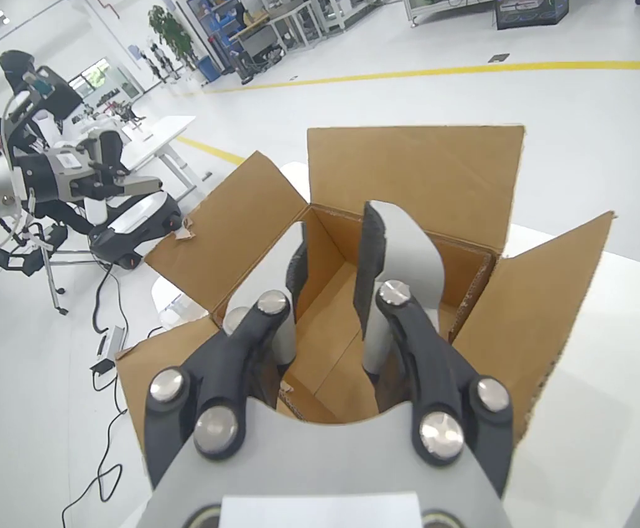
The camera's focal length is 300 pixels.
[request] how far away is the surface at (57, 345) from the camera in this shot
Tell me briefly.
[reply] 7.1 ft.
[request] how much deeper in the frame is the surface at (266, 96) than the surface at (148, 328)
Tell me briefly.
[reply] The gap is 6.3 ft.
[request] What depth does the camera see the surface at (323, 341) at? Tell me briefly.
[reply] Somewhere near 1.7 ft.
